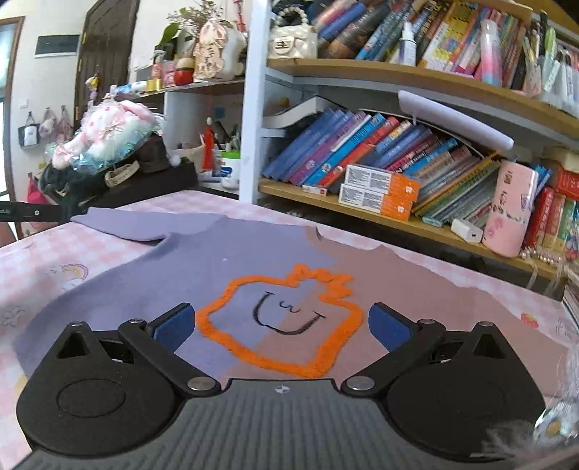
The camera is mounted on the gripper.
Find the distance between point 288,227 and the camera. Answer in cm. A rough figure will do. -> 46
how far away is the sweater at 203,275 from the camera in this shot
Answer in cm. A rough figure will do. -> 30
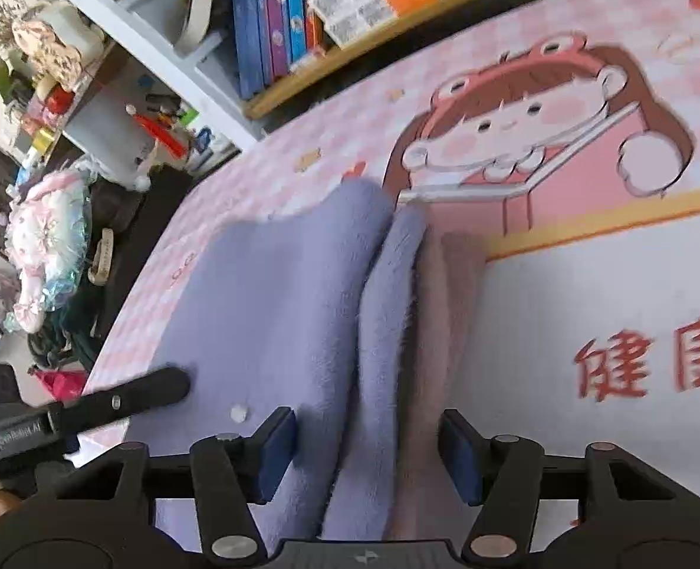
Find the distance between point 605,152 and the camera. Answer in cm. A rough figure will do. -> 19
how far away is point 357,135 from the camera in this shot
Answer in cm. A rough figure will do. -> 39
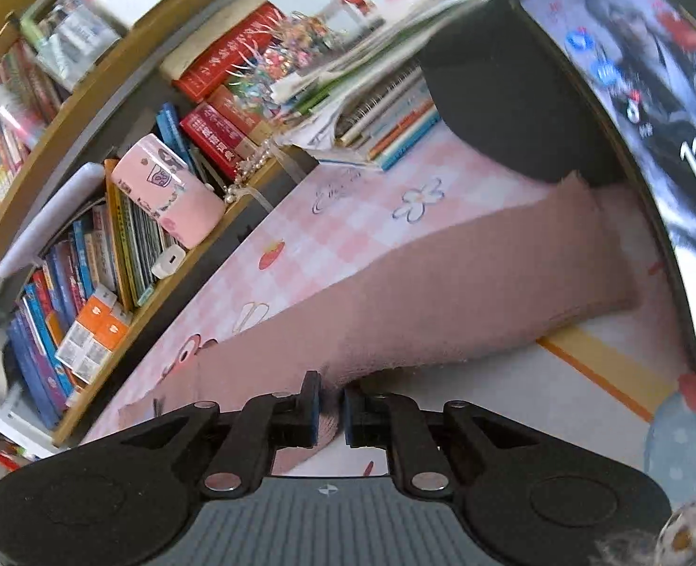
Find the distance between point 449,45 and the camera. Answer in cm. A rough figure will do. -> 22
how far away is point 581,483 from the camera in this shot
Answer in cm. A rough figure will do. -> 5
